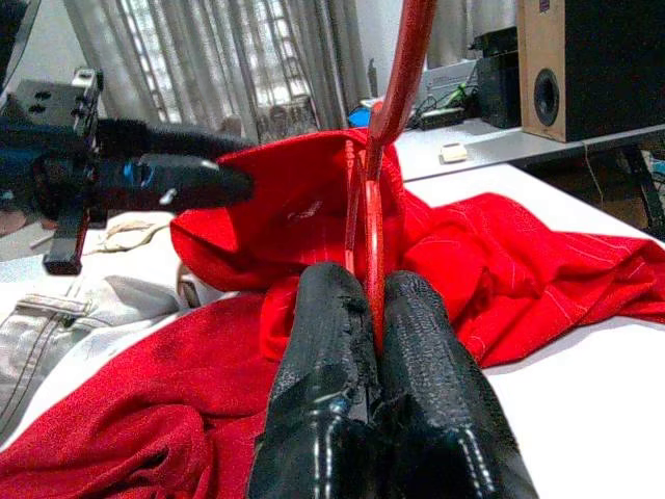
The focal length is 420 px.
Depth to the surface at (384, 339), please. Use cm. 7.2 centimeters.
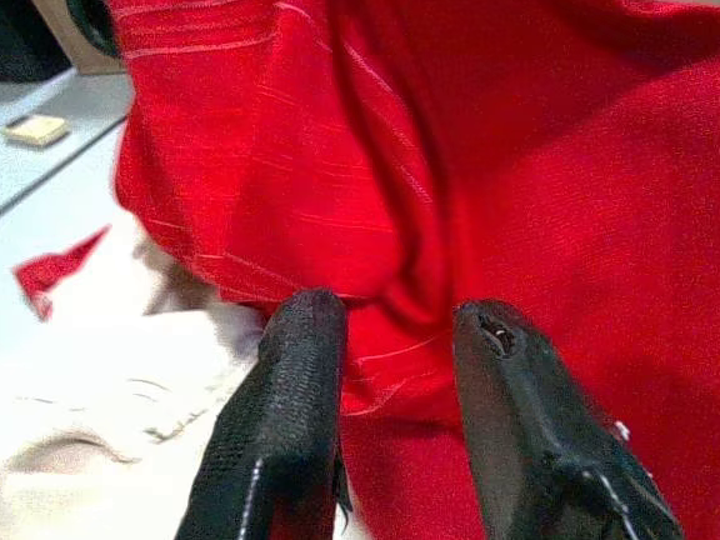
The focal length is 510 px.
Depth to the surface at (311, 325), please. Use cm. 7.9 centimeters.
